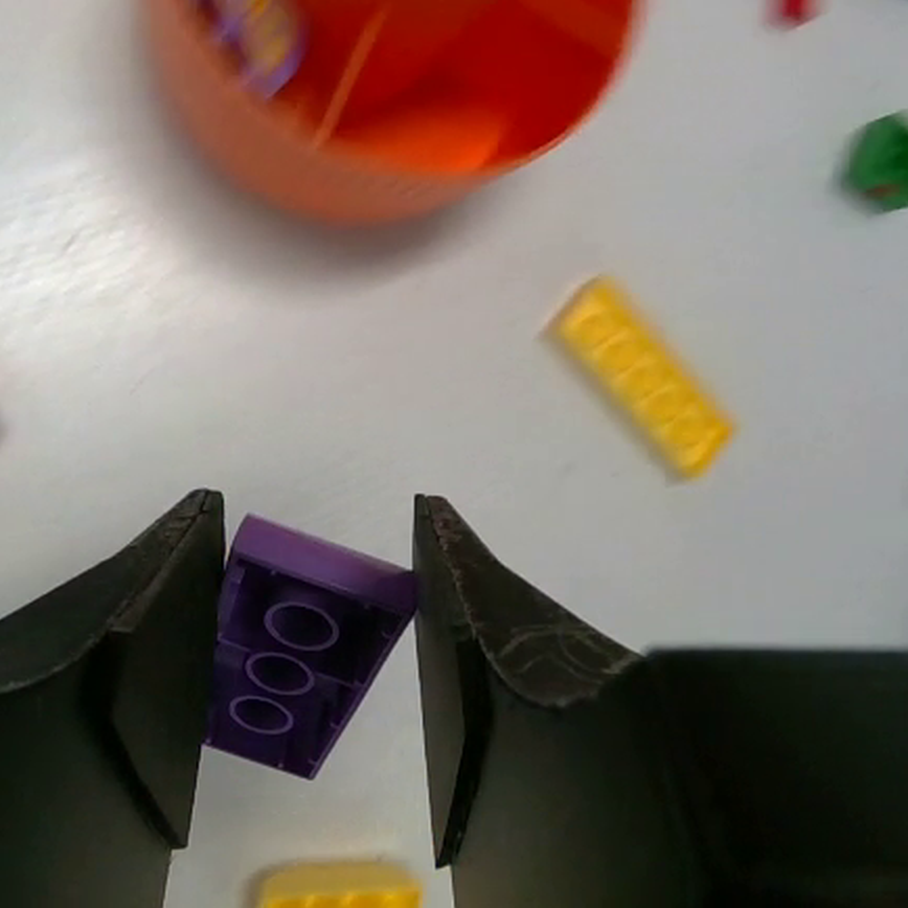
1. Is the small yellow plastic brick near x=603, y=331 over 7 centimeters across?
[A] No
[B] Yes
A
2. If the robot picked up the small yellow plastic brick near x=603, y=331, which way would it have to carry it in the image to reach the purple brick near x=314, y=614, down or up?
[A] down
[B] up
A
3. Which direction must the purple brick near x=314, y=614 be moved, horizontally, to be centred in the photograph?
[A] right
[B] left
A
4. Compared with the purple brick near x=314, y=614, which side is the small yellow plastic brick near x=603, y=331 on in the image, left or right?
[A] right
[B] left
A
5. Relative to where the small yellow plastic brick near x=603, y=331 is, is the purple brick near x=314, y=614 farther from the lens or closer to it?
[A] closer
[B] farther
A
